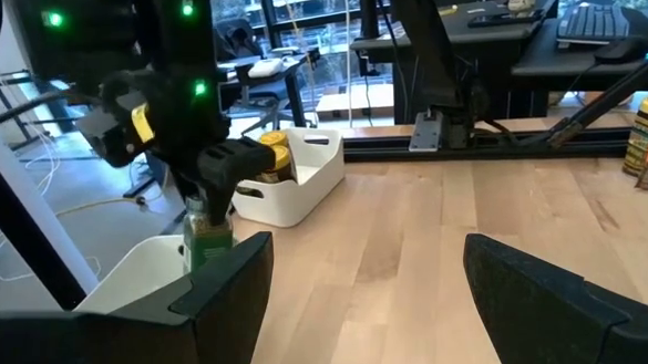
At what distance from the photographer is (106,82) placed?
0.263 meters

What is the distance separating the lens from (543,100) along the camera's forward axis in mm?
830

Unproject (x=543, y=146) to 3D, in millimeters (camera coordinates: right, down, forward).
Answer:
(357, -58, 577)

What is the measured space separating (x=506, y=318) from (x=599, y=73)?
0.859 metres

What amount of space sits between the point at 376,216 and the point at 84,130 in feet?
1.231

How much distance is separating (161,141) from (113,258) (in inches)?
84.10

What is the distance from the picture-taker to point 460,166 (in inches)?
23.81

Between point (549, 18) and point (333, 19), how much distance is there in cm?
245.1

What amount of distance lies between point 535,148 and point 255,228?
0.470 m

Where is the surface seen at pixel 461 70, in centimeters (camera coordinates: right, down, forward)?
(21.4, -17.4, 55.6)

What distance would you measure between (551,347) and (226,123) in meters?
0.303

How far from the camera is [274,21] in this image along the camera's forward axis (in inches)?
134.22

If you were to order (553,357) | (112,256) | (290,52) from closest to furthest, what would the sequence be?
(553,357) → (112,256) → (290,52)

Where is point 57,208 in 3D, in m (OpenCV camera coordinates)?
(-2.078, 0.208, 2.778)

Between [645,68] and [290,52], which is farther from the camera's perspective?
[290,52]

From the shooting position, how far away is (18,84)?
370.2 centimetres

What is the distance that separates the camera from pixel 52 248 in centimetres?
131.8

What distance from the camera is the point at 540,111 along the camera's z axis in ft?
2.772

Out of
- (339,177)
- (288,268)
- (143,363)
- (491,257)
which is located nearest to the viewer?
(143,363)

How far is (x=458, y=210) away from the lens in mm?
502

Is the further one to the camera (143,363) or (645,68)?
(645,68)

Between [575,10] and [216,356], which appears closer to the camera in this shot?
[216,356]

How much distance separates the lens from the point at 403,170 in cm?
62.4
